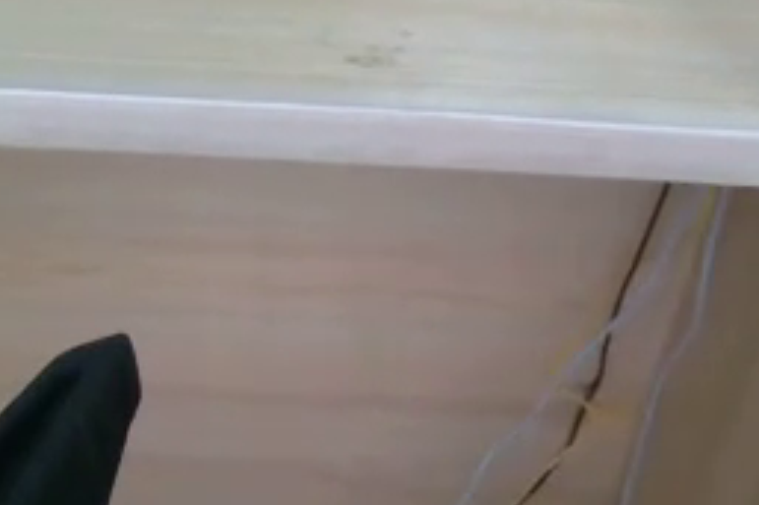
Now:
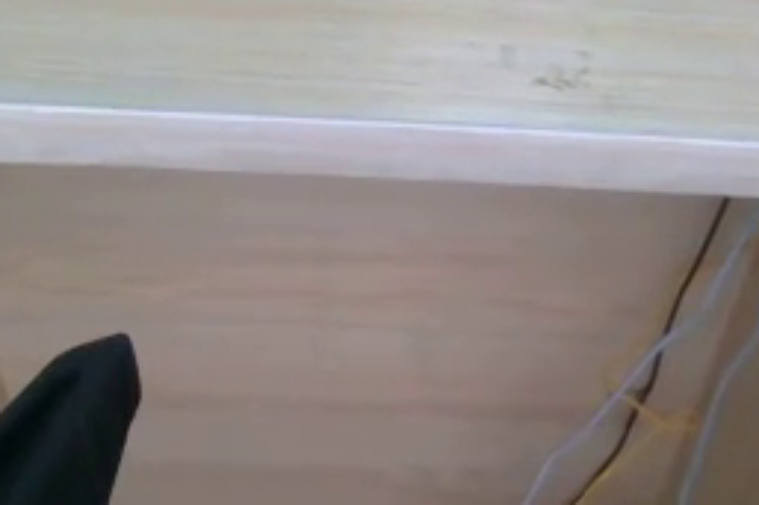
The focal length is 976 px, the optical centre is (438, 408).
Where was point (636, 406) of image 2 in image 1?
[582, 402]
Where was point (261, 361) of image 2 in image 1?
[206, 353]
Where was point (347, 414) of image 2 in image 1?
[294, 407]
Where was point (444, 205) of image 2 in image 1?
[382, 197]
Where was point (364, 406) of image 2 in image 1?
[311, 398]
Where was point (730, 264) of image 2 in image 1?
[670, 251]
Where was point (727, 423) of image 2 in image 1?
[670, 417]
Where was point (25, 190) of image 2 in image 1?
out of view
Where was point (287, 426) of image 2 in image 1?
[235, 418]
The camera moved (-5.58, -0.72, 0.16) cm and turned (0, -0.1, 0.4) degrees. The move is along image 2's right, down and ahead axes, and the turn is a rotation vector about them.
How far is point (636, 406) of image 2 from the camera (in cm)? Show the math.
Match in image 1: (582, 402)
Lens distortion: small
Corrected for the turn = (582, 402) rotated by (0, 0.1, -0.4) degrees = (584, 401)
Parallax in x = 584 - 636 = -52 px
Pixels from centre = 584 - 438 = 146 px
Depth = (focal length * move right - pixels from centre * move ahead) / parallax = (976 * (-5.58) - 146 * 0.16) / (-52) = (-5446.08 - 23.36) / (-52) = -5469.44 / (-52) = 105.2 cm
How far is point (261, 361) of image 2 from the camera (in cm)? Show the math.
Match in image 1: (206, 353)
Lens distortion: small
Corrected for the turn = (206, 353) rotated by (0, 0.1, -0.4) degrees = (207, 355)
Parallax in x = 207 - 261 = -54 px
Pixels from centre = 207 - 438 = -231 px
Depth = (focal length * move right - pixels from centre * move ahead) / parallax = (976 * (-5.58) - (-231) * 0.16) / (-54) = (-5446.08 - (-36.96)) / (-54) = -5409.12 / (-54) = 100.2 cm
